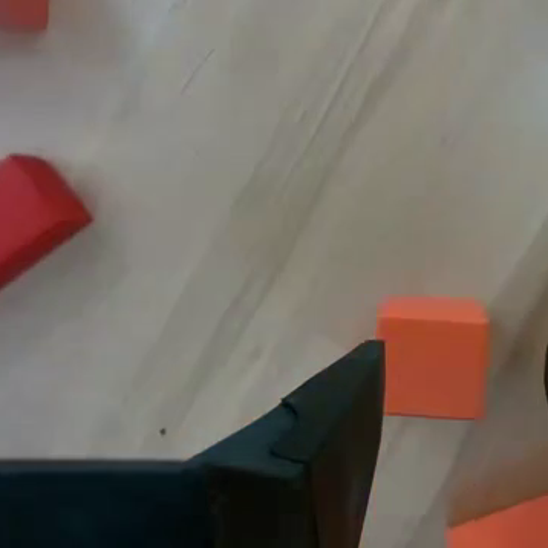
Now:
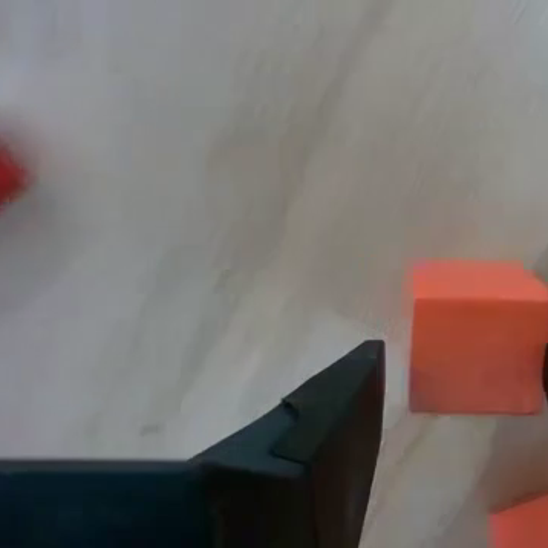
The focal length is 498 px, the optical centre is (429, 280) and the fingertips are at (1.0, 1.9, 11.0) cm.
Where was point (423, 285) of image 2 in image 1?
[393, 308]
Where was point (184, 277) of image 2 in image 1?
[200, 303]
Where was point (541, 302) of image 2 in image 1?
[485, 325]
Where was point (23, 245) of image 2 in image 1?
[78, 271]
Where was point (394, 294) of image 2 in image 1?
[366, 322]
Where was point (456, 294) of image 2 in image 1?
[416, 315]
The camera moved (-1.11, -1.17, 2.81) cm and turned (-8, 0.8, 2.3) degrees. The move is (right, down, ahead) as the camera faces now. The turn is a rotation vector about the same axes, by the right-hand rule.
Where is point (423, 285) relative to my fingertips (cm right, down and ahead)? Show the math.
Same point in image 1: (393, 308)
Lens distortion: small
Without the rotation = (393, 308) rotated by (8, -0.8, -2.3) degrees = (386, 240)
Shift in y = 240 − 285 = -45 px
Pixels from centre = 240 − 280 = -40 px
Depth = (focal length × move down − pixels from centre × move ahead) / shift = (498 × (-1.17) − (-40) × 2.81) / (-45) = (-582.66 − (-112.4)) / (-45) = -470.26 / (-45) = 10.5 cm
Right of the camera = (x − centre x) × depth / focal length = (423 − 429) × 10.5 / 498 = -0.1 cm
Down from the camera = (y − centre y) × depth / focal length = (285 − 280) × 10.5 / 498 = 0.1 cm
Offset = (right, down, depth) − fingertips = (-0.1, 0.1, 10.5) − (1.0, 1.9, 11.0) = (-1.1, -1.8, -0.5) cm
Is that point where the fingertips would close? no
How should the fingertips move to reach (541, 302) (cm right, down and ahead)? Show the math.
Same point in image 1: (485, 325)
Lens distortion: small
Without the rotation = (485, 325) rotated by (8, -0.8, -2.3) degrees = (478, 253)
Shift in x = 478 − 541 = -63 px
Pixels from centre = 478 − 429 = 49 px
Depth = (focal length × move right − pixels from centre × move ahead) / shift = (498 × (-1.11) − 49 × 2.81) / (-63) = (-552.78 − 137.69) / (-63) = -690.47 / (-63) = 11.0 cm
Right of the camera = (x − centre x) × depth / focal length = (541 − 429) × 11.0 / 498 = 2.5 cm
Down from the camera = (y − centre y) × depth / focal length = (302 − 280) × 11.0 / 498 = 0.5 cm
Offset = (right, down, depth) − fingertips = (2.5, 0.5, 11.0) − (1.0, 1.9, 11.0) = (1.5, -1.4, 0.0) cm
Is that point where the fingertips would close? maybe
